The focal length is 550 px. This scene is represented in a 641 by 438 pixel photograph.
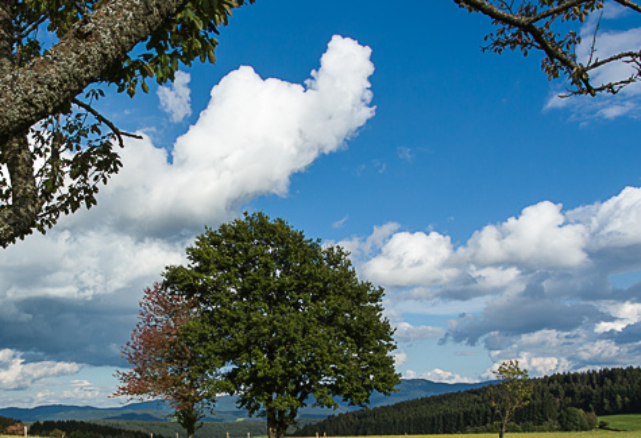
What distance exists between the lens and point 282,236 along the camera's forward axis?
3833cm

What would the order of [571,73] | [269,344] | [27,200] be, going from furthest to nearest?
[269,344] → [571,73] → [27,200]

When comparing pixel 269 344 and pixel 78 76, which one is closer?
pixel 78 76

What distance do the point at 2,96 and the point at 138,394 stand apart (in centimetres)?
3661

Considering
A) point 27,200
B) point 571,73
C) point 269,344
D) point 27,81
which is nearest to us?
point 27,81

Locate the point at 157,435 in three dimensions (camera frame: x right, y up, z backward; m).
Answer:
(-16.24, -21.81, -51.45)

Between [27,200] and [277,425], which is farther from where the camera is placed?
[277,425]

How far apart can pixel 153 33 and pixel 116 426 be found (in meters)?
58.7

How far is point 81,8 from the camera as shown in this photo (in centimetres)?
665

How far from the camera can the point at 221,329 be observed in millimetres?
34073

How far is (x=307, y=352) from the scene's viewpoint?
33.4 meters

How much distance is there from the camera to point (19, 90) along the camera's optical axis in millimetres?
3983

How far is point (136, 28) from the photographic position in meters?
4.71

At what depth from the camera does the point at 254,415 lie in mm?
33906

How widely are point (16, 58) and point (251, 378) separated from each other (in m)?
29.5

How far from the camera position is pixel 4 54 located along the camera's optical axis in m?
4.30

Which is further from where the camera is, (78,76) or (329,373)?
(329,373)

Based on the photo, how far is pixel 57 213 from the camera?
693cm

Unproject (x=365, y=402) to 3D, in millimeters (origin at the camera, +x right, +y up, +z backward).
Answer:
(2586, -11237, -33972)

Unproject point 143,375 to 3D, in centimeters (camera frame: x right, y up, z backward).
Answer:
(-1257, -1114, -3701)

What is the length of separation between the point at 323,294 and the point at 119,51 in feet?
111

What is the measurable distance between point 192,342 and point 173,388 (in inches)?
216

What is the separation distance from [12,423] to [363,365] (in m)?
36.4
